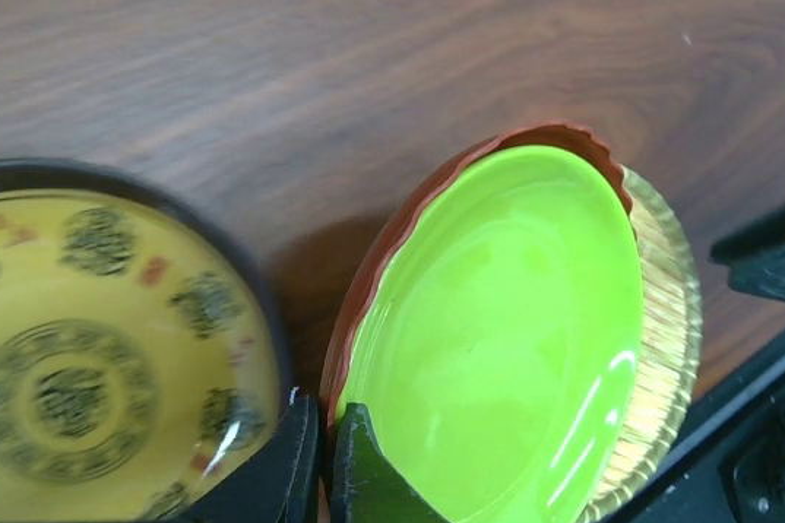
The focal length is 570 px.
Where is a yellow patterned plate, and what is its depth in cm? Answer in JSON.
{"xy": [85, 360], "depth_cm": 18.8}
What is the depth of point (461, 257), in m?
0.172
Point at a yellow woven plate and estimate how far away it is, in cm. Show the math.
Pixel: (670, 348)
Edges: (630, 496), (670, 208)
Size in pixels = sqrt((670 - 630)^2 + (496 - 208)^2) = 291 px
Real size ≈ 15.0 cm
Distance = focal length * real size / size in pixels = 570 * 15.0 / 291 = 29.4 cm
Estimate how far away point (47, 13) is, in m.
0.179
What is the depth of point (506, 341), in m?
0.194
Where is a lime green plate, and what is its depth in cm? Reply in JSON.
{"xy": [494, 352], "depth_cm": 19.2}
